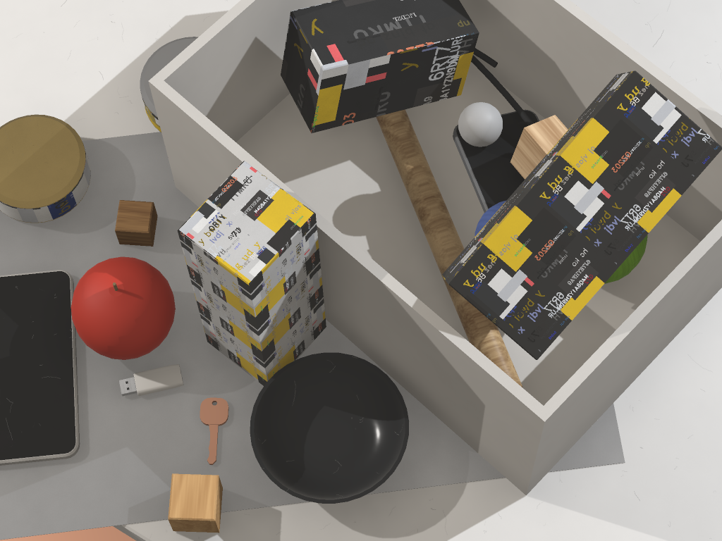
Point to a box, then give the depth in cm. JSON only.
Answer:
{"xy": [255, 272], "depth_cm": 112.9}

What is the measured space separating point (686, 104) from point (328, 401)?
350 millimetres

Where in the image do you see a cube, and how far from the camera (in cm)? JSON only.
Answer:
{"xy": [136, 222], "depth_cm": 134.3}

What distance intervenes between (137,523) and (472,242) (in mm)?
334

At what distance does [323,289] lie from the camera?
4.203 feet

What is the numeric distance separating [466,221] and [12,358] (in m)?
0.374

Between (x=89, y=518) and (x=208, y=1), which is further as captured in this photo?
(x=208, y=1)

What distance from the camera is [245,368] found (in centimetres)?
131.2

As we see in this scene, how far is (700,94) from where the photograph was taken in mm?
1414

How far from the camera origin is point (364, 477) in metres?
1.271

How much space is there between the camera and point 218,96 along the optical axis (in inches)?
51.82

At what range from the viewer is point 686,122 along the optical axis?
112.5 cm

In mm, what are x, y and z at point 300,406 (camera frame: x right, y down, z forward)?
(-47, 104, 1301)

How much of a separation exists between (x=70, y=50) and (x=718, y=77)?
0.546m

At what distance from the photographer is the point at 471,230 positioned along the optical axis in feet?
4.469

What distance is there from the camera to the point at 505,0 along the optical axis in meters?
1.308

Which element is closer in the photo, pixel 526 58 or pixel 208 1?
pixel 526 58

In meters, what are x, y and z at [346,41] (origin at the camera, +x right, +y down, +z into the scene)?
(-0.011, -0.170, 1.266)
